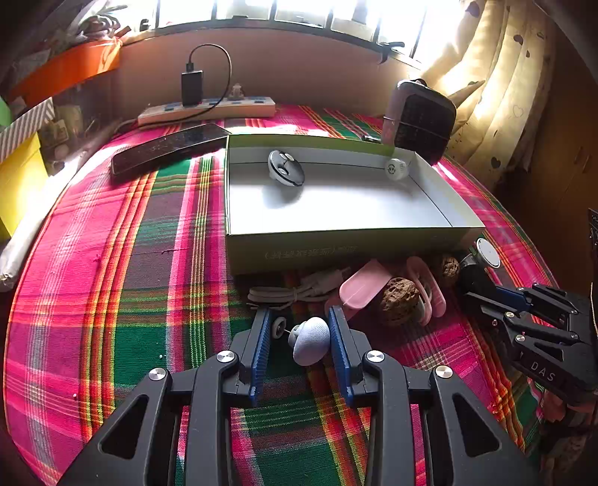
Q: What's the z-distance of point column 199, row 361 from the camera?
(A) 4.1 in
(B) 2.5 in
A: (A)
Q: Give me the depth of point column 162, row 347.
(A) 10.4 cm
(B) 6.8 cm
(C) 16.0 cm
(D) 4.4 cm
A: (A)
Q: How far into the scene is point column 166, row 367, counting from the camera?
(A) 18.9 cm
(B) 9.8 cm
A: (B)
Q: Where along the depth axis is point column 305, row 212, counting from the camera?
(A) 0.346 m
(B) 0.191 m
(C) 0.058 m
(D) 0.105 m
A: (B)
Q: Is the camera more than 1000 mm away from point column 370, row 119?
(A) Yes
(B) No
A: (B)
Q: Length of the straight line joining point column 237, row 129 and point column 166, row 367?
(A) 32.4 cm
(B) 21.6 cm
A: (A)
